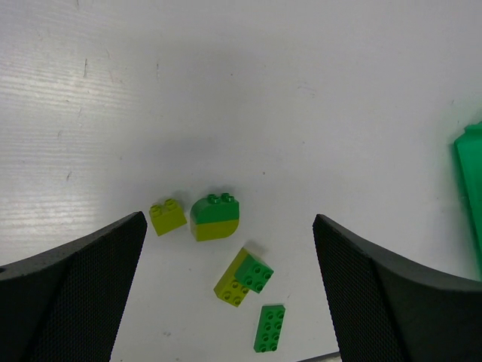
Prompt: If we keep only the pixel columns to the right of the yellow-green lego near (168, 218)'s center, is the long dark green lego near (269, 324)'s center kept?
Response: yes

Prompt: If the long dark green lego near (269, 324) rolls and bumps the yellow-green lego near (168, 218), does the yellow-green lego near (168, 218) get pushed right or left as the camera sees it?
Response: left

